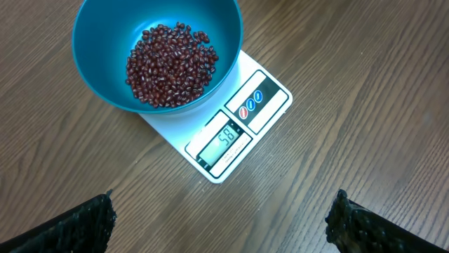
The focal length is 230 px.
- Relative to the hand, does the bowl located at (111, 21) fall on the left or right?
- Left.
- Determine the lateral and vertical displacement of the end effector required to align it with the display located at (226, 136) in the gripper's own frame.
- 0.002 meters to the right; 0.063 meters down.
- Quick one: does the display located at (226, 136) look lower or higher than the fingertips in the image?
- Higher.
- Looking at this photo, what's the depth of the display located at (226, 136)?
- 0.283 meters.
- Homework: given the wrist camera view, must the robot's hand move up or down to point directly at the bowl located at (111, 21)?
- Up.
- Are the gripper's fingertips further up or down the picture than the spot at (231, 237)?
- Up.
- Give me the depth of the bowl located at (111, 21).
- 0.258 meters.
